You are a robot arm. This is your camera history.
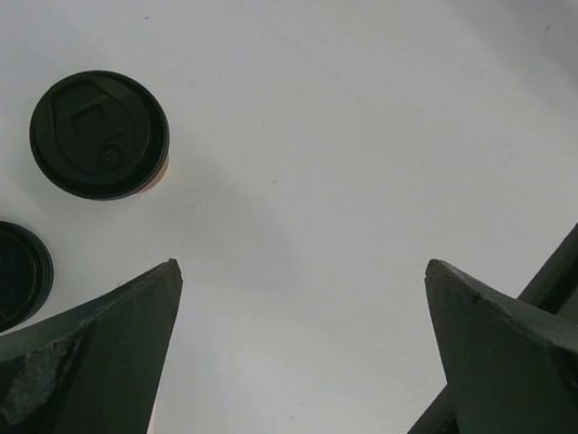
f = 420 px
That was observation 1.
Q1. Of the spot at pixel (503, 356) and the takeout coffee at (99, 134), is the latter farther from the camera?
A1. yes

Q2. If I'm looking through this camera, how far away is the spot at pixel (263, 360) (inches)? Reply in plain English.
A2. Somewhere near 15.0 inches.

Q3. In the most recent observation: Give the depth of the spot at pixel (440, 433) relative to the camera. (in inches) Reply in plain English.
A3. I'd estimate 15.7 inches.

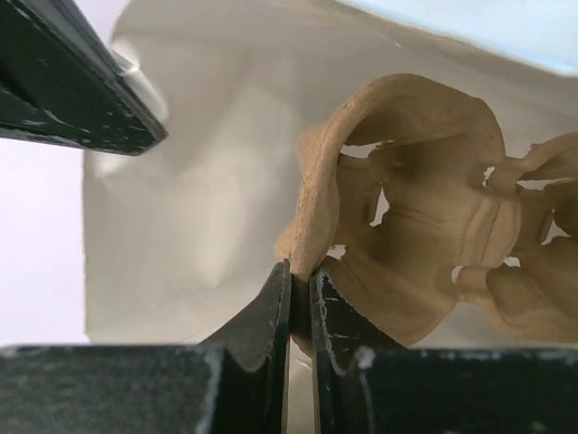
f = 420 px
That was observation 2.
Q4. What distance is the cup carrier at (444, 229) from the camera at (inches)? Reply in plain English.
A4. 6.9 inches, roughly.

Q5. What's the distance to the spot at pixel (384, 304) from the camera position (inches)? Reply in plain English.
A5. Its depth is about 6.5 inches.

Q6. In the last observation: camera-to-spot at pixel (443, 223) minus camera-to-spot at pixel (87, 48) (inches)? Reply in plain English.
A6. Around 2.3 inches, I think.

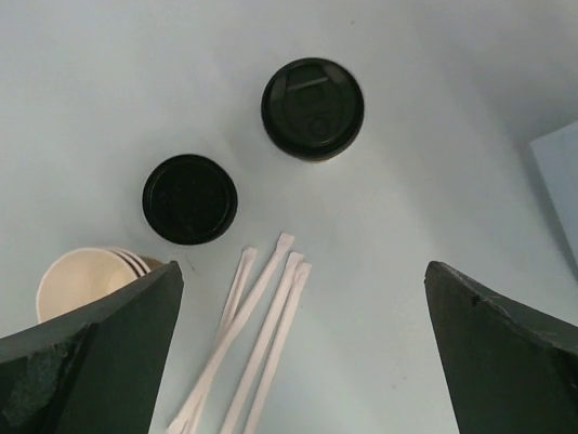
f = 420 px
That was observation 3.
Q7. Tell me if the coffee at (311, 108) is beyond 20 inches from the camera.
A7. no

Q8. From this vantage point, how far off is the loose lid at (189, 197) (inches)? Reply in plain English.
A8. Roughly 17.0 inches from the viewpoint.

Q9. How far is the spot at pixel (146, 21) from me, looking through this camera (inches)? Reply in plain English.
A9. 18.7 inches or so.

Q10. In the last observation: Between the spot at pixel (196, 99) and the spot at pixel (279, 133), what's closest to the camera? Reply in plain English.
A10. The nearer one is the spot at pixel (279, 133).

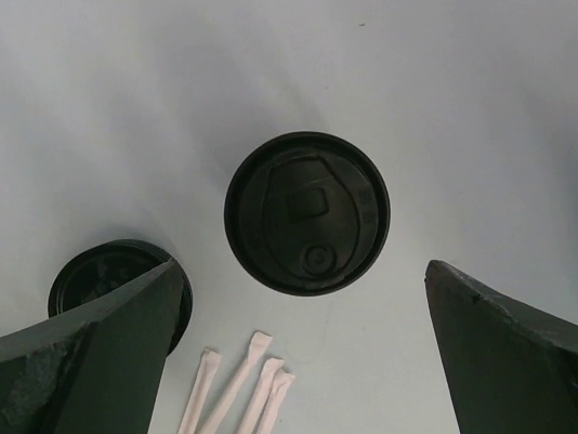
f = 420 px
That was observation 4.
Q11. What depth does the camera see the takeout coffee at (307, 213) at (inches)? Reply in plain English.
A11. About 8.2 inches from the camera.

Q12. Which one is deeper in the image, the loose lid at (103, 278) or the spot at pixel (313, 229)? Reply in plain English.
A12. The loose lid at (103, 278) lies farther out.

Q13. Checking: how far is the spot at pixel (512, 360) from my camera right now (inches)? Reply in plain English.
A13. The camera is 3.3 inches from the spot at pixel (512, 360).

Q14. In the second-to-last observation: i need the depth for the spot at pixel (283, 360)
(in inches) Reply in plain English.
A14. Depth: 17.1 inches.

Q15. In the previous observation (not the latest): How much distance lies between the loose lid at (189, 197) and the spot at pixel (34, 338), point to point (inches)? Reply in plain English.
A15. Just about 13.9 inches.

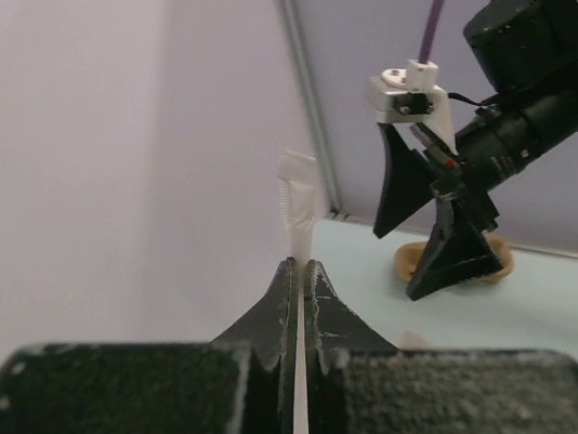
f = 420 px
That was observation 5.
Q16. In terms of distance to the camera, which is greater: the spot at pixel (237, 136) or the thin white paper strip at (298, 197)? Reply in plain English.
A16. The spot at pixel (237, 136) lies farther out.

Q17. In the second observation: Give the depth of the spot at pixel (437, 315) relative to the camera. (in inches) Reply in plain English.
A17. The spot at pixel (437, 315) sits about 6.6 inches away.

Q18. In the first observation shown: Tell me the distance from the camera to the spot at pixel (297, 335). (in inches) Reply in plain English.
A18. The spot at pixel (297, 335) sits about 15.2 inches away.

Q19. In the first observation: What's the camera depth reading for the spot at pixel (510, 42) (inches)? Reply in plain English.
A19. Around 16.9 inches.

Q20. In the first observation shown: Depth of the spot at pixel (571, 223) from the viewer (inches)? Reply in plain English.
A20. Somewhere near 16.8 inches.

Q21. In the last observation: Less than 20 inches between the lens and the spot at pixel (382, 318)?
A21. no

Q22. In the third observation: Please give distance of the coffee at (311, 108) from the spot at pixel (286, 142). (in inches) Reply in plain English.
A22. Estimated: 1.3 inches.

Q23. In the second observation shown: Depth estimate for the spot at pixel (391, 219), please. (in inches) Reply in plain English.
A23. I'd estimate 7.4 inches.

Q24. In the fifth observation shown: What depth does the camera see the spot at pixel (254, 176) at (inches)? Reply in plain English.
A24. Depth: 32.4 inches.

